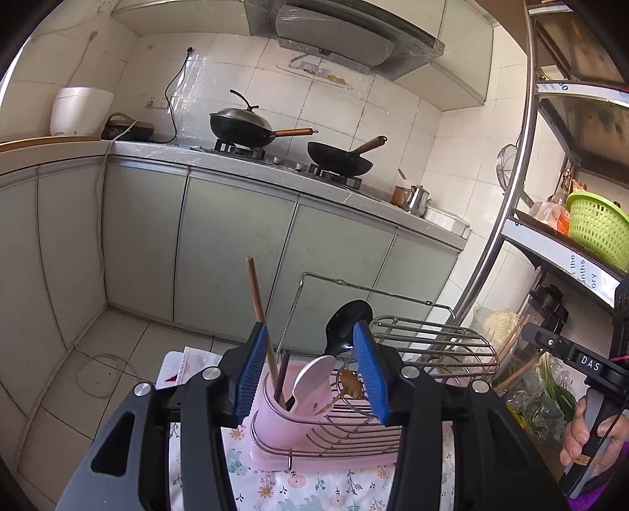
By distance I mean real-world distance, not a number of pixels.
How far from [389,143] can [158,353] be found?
64.08 inches

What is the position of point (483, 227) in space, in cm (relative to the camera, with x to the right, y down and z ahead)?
(75.9, -17.4, 87.0)

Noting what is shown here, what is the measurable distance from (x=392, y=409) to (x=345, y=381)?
0.111m

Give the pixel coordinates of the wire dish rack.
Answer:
(346, 429)

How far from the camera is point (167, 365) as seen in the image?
1.025ft

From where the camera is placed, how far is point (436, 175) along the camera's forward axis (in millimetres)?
1242

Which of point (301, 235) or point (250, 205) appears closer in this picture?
point (250, 205)

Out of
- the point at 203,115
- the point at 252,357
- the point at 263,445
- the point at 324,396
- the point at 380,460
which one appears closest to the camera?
the point at 252,357

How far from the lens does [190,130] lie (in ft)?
3.559

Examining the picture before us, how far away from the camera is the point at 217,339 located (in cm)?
102.9

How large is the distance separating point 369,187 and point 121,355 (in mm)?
1546

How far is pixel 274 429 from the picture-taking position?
0.601 ft

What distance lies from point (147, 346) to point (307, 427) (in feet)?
3.148

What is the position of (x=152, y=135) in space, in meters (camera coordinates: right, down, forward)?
(-0.932, -0.765, 1.034)

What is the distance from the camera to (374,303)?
3.365 feet

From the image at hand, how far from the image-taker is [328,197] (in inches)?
31.45

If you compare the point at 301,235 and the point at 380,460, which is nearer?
the point at 380,460

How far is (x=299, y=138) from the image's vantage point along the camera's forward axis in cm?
120.9
